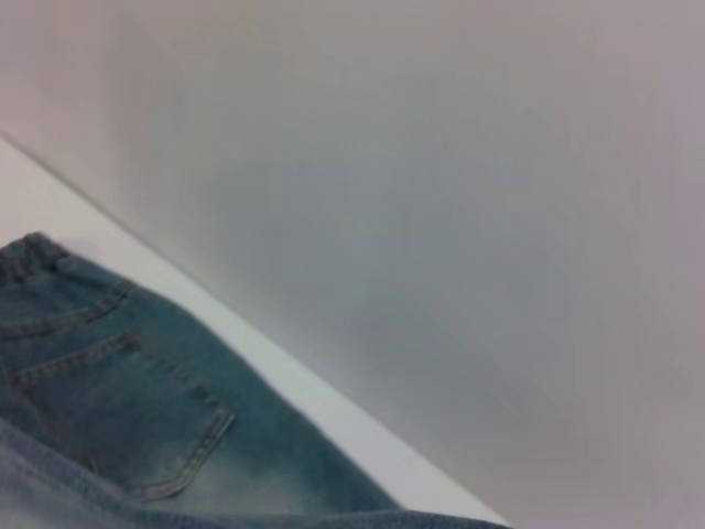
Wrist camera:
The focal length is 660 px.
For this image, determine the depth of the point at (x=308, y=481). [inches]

Approximately 17 inches.

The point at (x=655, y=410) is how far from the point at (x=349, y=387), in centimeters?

Around 23 centimeters, point to point.

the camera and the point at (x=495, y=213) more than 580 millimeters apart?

no

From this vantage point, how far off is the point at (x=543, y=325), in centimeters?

About 36 centimeters from the camera.

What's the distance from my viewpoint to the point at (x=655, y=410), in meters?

It's 0.33 meters away.

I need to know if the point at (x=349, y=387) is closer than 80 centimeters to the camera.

yes

